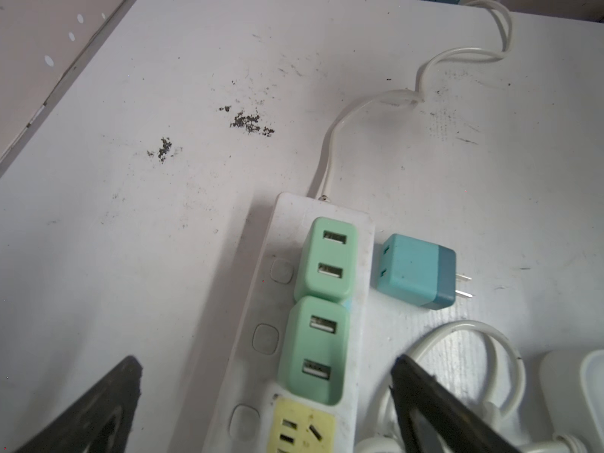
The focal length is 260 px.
Are the gripper and the free yellow socket aligned to within 2 inches? Yes or no?
no
Are the gripper and the white power strip aligned to within 2 inches? Yes or no?
yes
Which way is the loose teal plug from the fingertips, left or right, and how far? Give it in inches.
right: 4.2
